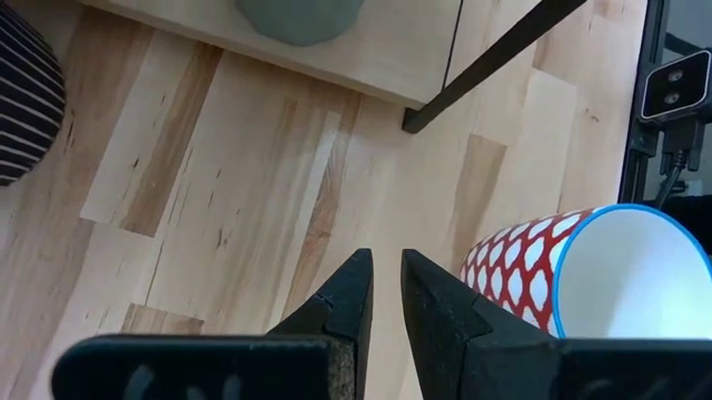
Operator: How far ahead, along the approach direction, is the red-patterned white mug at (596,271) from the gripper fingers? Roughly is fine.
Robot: approx. 8 centimeters
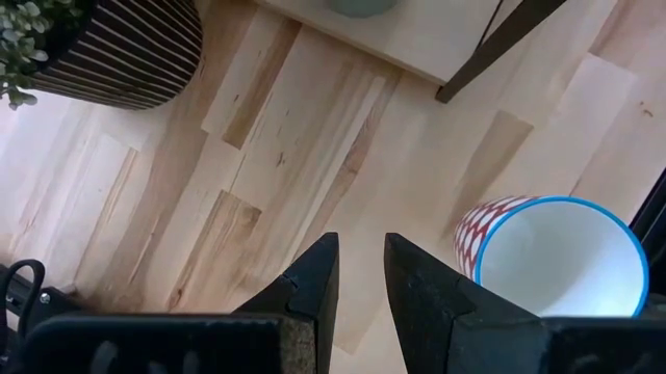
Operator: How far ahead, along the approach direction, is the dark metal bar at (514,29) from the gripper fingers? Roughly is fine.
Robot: approx. 5 centimeters
